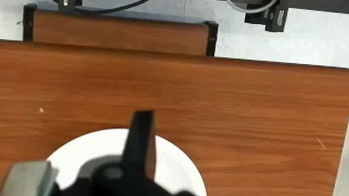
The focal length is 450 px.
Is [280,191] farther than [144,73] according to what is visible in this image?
Yes

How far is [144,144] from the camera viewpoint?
0.132 metres

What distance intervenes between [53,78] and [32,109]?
46mm

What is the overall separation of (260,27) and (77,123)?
86.2 centimetres

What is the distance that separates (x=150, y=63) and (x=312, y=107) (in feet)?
0.720

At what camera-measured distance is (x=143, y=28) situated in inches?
44.04

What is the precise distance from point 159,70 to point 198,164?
0.139 metres

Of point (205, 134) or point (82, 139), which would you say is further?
point (205, 134)

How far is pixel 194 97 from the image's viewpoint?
56.3 cm

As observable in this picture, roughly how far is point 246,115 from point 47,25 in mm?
688

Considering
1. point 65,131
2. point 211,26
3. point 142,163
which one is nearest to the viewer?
point 142,163

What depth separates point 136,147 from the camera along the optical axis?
0.431ft

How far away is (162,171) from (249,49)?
82.1 centimetres

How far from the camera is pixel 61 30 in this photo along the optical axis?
1105 millimetres

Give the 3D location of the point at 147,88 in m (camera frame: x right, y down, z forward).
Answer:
(-0.032, -0.012, 0.555)

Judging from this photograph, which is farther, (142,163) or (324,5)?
(324,5)

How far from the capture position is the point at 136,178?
11.6 cm

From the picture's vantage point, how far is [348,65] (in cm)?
136.6

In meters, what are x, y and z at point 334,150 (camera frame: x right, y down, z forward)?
(0.218, 0.071, 0.606)

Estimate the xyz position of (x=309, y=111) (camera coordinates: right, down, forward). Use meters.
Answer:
(0.178, 0.018, 0.584)

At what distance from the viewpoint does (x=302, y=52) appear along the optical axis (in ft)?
4.393

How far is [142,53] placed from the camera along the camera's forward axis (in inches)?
21.83

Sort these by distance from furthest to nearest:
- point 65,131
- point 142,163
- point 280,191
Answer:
1. point 280,191
2. point 65,131
3. point 142,163
